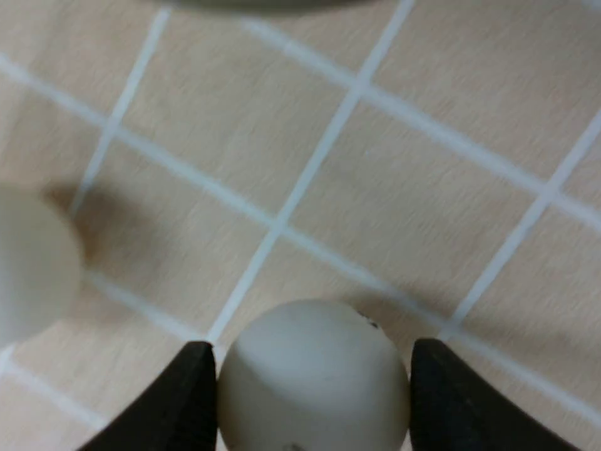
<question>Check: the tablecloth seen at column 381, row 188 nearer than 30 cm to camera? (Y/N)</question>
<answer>Y</answer>
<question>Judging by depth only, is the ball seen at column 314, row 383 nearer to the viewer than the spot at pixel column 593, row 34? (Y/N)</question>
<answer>Y</answer>
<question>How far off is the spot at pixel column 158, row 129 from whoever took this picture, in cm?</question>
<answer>13.9 cm</answer>
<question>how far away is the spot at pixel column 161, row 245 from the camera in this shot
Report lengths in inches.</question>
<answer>5.7 in</answer>
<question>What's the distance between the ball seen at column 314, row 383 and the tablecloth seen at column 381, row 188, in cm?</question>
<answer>5.3 cm</answer>
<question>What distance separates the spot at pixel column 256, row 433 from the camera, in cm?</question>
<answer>9.5 cm</answer>
